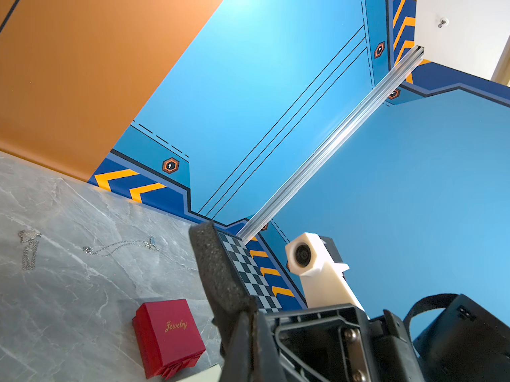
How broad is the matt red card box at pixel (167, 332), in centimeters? approximately 8.6 cm
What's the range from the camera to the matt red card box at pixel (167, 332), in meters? approximately 0.318 m
